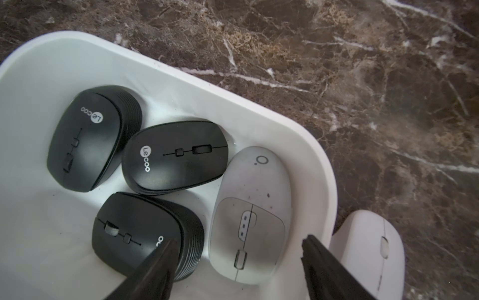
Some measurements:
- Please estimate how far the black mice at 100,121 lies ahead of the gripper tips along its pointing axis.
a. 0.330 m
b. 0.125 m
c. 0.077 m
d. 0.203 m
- c
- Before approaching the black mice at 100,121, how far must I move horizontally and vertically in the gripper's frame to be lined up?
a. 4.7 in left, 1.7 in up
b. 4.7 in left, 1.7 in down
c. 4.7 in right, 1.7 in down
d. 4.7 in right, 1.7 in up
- a
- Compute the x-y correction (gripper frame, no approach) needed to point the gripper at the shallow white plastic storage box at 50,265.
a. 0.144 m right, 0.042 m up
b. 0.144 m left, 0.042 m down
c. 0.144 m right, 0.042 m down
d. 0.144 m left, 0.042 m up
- b
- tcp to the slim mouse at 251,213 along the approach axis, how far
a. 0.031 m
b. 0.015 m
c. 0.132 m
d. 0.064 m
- a
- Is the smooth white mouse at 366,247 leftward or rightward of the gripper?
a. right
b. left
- a
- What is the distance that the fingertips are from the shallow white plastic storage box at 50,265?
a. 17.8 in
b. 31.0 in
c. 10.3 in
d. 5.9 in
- d
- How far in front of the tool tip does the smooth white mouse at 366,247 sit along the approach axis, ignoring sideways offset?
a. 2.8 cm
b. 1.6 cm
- a
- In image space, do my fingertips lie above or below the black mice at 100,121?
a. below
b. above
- a
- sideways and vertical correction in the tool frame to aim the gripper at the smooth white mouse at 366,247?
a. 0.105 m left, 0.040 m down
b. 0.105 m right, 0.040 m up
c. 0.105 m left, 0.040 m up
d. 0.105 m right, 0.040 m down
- d
